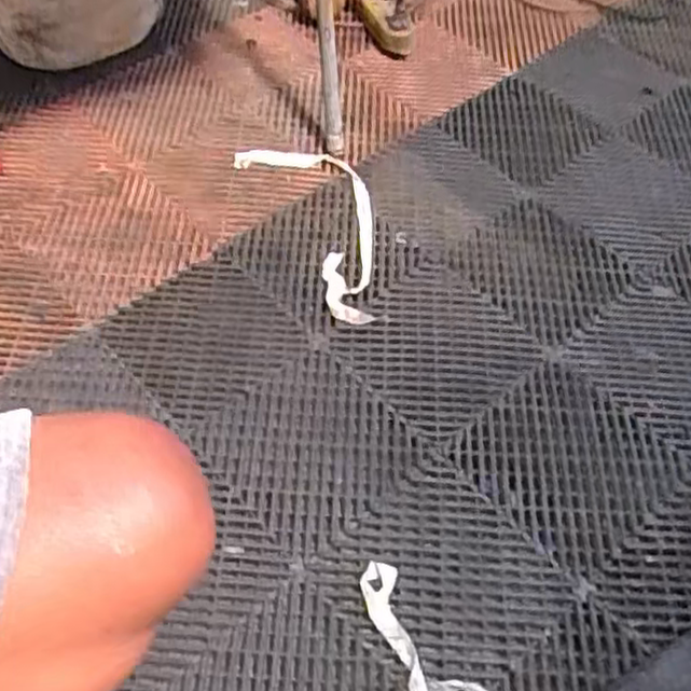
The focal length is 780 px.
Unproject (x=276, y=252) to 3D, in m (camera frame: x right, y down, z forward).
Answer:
(-0.091, -0.123, 1.028)

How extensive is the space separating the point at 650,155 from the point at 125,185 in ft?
2.520

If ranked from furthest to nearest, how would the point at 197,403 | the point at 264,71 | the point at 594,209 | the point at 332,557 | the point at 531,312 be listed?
1. the point at 264,71
2. the point at 594,209
3. the point at 531,312
4. the point at 197,403
5. the point at 332,557

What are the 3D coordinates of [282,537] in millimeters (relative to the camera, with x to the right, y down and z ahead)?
(-65, 197, 814)

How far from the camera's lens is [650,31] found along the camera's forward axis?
4.359ft

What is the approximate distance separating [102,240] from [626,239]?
0.710m

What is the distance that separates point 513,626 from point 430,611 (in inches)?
3.18

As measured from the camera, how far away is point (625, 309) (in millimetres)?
1010

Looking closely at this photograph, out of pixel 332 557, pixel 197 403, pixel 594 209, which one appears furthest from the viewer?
pixel 594 209

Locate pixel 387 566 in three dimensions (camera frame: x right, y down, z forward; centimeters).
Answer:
(4.2, 22.1, 79.6)

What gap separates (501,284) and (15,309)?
2.021ft

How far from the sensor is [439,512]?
83.7cm

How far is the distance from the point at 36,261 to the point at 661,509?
31.87 inches

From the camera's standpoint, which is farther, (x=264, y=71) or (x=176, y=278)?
(x=264, y=71)

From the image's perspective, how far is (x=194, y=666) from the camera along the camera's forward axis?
0.739 metres

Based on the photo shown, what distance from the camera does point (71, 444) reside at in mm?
404

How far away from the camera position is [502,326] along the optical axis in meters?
0.978

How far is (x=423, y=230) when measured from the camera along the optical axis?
106.7 centimetres

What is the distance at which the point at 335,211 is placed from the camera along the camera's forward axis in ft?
3.498

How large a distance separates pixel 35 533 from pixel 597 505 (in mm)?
641

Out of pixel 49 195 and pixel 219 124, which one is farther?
pixel 219 124

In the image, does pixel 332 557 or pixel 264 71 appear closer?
pixel 332 557

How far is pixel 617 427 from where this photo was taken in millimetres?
908
